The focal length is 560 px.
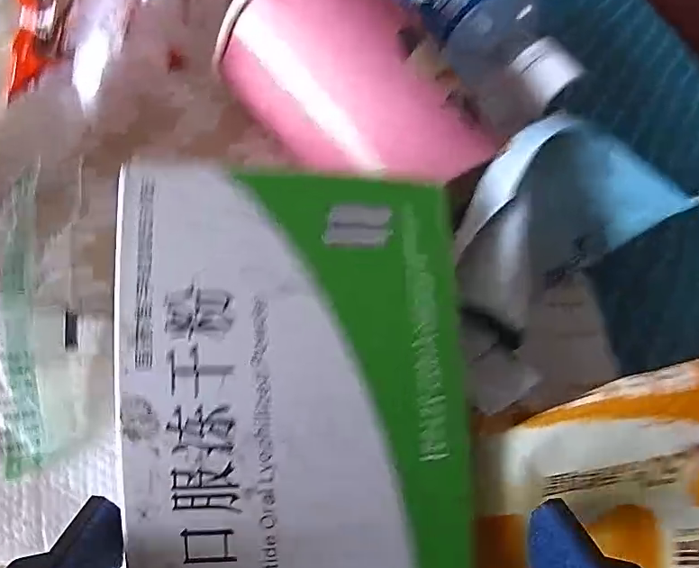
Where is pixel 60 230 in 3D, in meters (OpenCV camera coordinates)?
(-0.095, -0.020, 0.167)

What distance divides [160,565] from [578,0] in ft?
1.231

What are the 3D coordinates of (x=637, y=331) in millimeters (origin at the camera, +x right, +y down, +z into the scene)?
(108, 15, 189)

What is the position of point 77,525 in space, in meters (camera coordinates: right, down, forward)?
(-0.050, 0.043, 0.086)

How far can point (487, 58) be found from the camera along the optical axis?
197mm

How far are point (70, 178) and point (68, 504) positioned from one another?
0.113 meters

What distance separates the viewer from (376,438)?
0.109 metres

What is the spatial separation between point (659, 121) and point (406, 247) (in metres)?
0.226

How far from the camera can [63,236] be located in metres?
0.166

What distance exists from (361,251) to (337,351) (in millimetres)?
22

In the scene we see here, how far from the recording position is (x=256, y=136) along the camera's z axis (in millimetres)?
199

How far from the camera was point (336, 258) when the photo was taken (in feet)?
0.383

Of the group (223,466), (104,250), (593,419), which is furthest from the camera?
(104,250)

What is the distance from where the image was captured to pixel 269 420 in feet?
0.344

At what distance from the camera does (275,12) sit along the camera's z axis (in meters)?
0.152

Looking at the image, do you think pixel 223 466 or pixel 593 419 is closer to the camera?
pixel 223 466

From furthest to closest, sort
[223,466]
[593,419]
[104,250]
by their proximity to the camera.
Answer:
[104,250] > [593,419] > [223,466]

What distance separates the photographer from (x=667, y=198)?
158 millimetres

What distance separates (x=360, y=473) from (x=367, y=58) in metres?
0.111

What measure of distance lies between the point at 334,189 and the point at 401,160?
0.035 m

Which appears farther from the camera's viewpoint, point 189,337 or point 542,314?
point 542,314

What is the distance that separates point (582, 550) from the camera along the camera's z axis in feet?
0.276

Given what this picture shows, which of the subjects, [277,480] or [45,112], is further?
[45,112]
